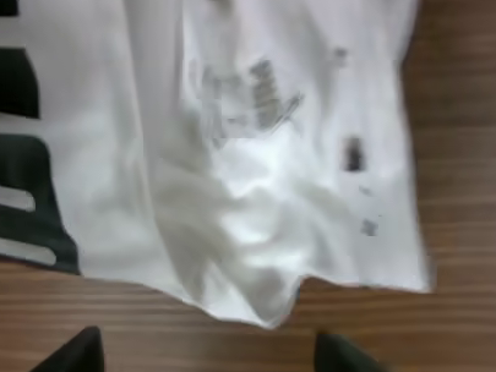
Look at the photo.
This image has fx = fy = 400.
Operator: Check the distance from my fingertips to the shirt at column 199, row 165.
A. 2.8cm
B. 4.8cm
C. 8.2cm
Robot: C.
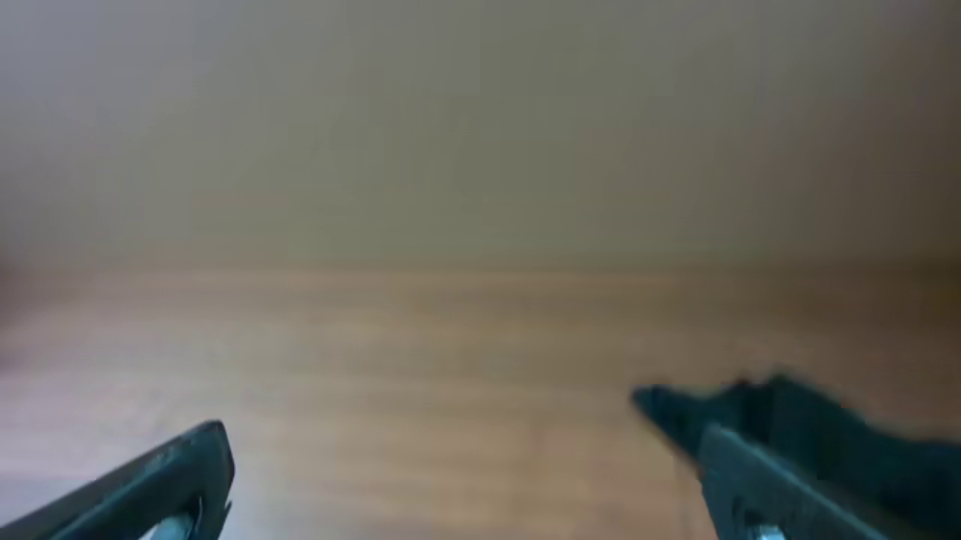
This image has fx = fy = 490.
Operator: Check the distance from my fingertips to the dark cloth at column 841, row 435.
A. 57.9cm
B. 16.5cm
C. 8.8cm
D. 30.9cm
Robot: D.
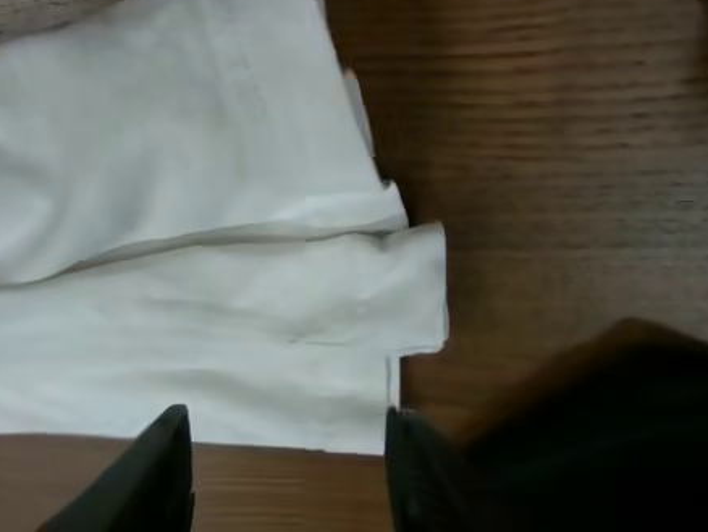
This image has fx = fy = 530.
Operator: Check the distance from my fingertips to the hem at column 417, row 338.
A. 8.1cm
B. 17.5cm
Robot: A.
